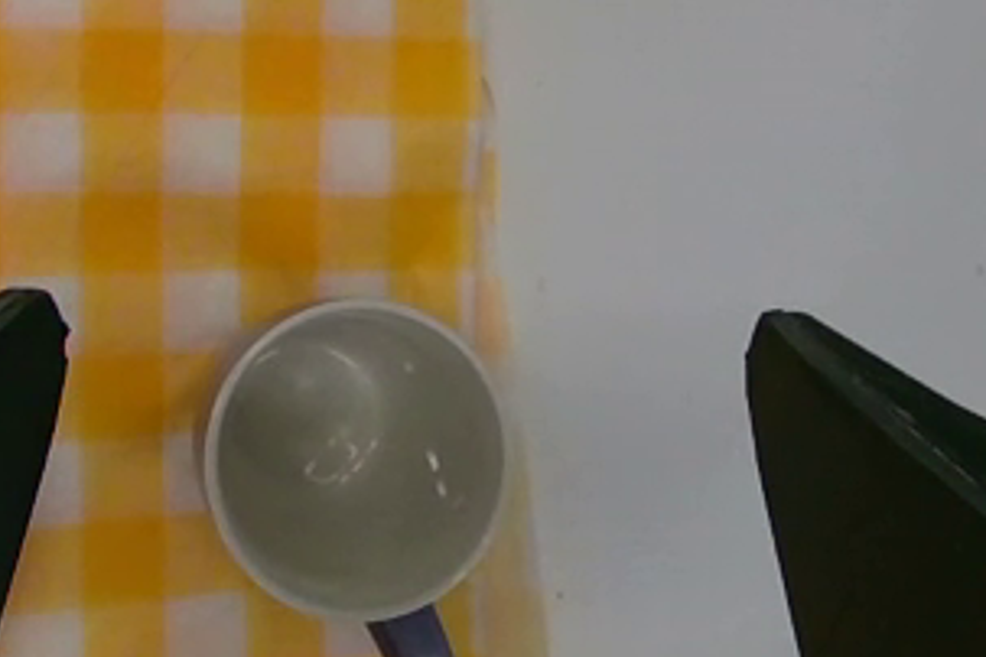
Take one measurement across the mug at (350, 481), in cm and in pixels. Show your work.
Real span ≈ 8.0 cm
Endpoints: (317, 612), (395, 307)
Span in pixels = √((395 - 317)² + (612 - 307)²) = 315 px
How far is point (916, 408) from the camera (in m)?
0.109
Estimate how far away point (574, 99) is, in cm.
46.1
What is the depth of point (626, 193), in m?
0.463
